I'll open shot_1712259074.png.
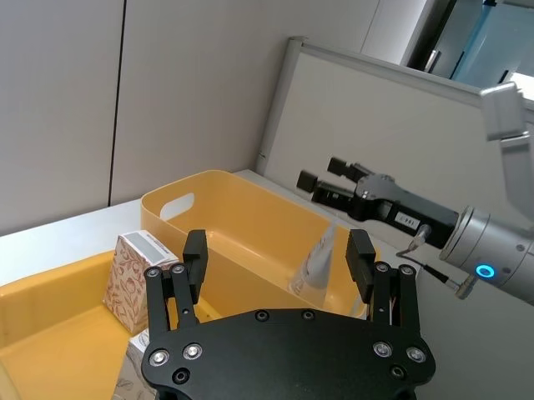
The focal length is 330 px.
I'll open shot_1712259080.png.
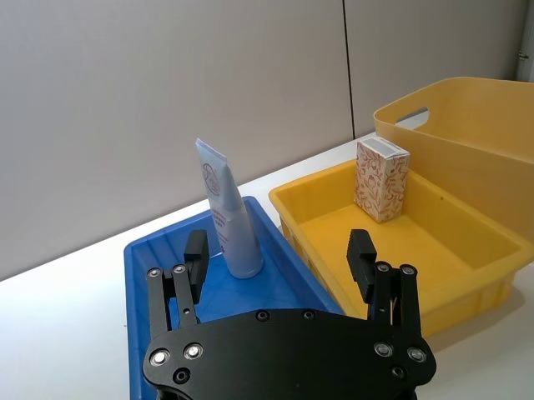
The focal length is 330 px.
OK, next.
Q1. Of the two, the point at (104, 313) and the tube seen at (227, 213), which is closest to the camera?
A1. the tube seen at (227, 213)

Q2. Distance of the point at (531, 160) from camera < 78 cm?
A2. yes

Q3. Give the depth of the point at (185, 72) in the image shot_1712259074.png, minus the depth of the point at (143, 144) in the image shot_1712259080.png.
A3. 8.9 cm

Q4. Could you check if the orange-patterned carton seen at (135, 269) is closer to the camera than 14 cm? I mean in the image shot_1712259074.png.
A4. no

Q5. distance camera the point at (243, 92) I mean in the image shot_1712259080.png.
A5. 48.9 cm

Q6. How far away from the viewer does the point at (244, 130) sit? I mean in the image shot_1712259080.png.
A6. 52.1 cm

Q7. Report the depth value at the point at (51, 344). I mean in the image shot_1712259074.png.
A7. 33.2 cm

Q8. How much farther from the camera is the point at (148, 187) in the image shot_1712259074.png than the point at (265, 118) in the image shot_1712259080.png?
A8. 10.1 cm

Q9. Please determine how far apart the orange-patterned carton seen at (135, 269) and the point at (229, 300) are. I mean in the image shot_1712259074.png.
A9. 10.7 cm

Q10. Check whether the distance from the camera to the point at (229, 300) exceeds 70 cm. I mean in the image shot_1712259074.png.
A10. no

